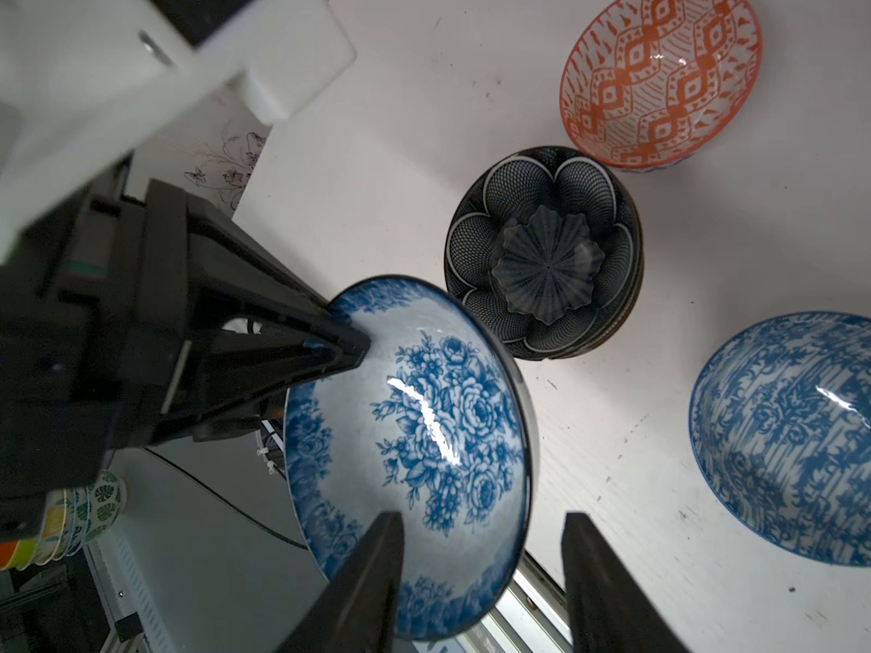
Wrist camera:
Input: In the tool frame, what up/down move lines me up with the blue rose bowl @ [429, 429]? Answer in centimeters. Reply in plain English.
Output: The up/down offset of the blue rose bowl @ [429, 429] from the tool axis, in gripper coordinates, is 3.5 centimeters down.
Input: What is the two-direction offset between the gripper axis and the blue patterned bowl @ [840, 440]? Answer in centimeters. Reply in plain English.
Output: The sideways and vertical offset from the gripper's axis to the blue patterned bowl @ [840, 440] is 21.3 centimeters to the right and 6.6 centimeters down.
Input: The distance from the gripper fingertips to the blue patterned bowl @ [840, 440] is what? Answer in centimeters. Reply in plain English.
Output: The distance separating the blue patterned bowl @ [840, 440] from the fingertips is 24.6 centimeters.
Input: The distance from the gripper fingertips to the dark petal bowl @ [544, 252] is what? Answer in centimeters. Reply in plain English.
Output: The distance separating the dark petal bowl @ [544, 252] from the fingertips is 18.9 centimeters.
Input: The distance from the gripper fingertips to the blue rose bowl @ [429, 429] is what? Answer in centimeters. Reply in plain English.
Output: The distance separating the blue rose bowl @ [429, 429] from the fingertips is 8.6 centimeters.
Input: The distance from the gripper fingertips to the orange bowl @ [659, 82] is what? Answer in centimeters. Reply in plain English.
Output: The distance separating the orange bowl @ [659, 82] from the fingertips is 31.4 centimeters.
